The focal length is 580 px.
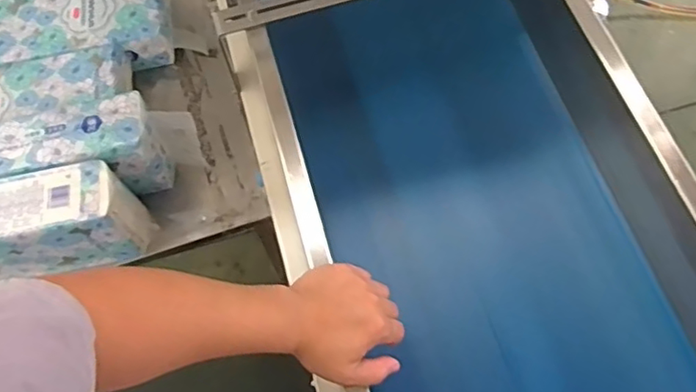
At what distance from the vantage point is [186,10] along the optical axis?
1026mm

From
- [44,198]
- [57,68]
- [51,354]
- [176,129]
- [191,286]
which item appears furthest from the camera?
[57,68]

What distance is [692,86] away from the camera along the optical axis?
6.277ft

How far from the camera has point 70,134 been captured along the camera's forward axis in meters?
0.794

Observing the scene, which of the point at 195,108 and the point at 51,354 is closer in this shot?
the point at 51,354

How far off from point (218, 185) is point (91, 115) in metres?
0.224

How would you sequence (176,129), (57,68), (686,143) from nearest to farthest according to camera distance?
(176,129), (57,68), (686,143)

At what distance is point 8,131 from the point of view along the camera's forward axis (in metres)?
0.799

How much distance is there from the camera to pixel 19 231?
74.4cm

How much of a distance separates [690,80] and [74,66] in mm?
1851

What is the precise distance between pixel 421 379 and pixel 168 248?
0.421 meters

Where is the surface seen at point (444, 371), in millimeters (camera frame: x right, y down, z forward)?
(118, 217, 760)

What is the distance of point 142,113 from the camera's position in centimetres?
81.3

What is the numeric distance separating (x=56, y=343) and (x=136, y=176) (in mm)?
521

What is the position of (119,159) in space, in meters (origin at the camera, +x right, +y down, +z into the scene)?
(-0.324, -0.053, 0.804)

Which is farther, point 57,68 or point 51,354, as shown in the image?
point 57,68

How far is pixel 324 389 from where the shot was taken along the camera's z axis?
0.750 meters

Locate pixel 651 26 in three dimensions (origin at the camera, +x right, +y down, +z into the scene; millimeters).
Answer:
(1043, -591, 2035)

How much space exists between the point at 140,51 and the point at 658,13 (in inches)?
72.65

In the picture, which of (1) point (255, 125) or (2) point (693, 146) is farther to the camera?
(2) point (693, 146)

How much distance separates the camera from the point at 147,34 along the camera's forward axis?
3.125 ft

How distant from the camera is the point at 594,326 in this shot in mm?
763

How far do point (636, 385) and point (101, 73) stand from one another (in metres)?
0.874
